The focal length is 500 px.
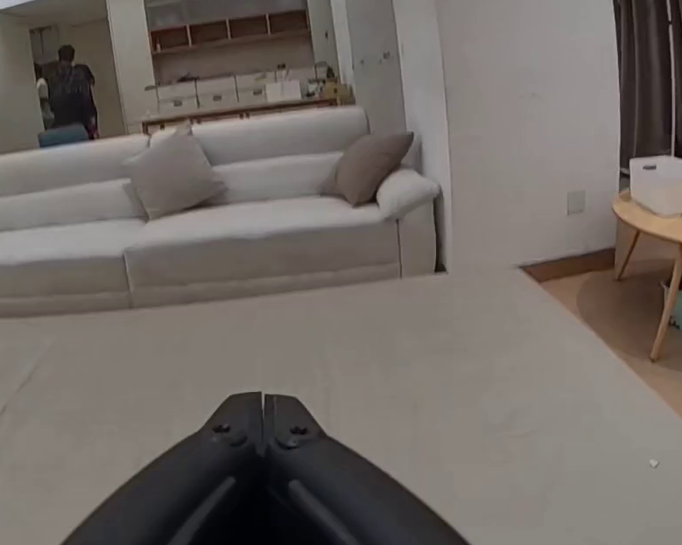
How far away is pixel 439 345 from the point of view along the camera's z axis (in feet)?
2.953

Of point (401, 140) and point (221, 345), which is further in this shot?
point (401, 140)

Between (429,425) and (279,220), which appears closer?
(429,425)

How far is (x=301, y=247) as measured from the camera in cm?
200.0

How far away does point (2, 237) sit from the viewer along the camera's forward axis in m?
2.236

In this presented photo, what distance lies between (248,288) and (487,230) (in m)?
1.001

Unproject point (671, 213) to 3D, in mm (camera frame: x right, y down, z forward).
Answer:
(1142, -151, 1488)

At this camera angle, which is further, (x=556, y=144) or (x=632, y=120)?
(x=632, y=120)

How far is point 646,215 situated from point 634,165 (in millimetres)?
237

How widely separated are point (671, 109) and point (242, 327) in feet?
10.826

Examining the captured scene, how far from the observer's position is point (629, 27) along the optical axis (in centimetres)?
297.2

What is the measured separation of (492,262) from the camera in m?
2.014

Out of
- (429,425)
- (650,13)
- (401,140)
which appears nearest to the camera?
(429,425)

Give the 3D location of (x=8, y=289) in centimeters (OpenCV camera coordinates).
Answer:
(-151.7, 12.7, 195.9)

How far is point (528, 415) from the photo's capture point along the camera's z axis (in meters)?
0.699

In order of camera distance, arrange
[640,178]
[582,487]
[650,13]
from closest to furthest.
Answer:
[582,487], [640,178], [650,13]

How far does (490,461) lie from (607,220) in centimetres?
176.5

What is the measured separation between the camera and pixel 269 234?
196.8 centimetres

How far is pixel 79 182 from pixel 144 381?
6.485 ft

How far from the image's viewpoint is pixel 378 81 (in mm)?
3574

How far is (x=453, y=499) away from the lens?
0.578 m

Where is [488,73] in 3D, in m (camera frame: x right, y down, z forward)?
(0.565, -0.712, 1.707)

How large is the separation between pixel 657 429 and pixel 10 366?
1.150 meters
